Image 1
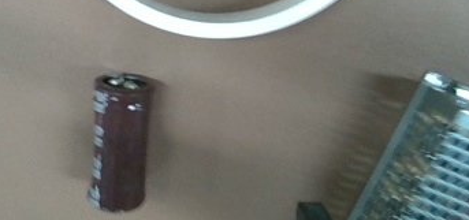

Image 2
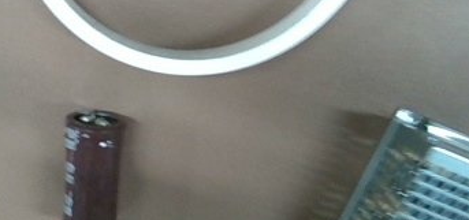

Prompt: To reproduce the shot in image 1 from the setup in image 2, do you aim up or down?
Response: Down.

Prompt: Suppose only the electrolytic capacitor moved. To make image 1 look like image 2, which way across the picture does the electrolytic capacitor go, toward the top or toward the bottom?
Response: Toward the bottom.

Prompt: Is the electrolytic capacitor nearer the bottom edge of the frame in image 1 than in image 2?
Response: No.

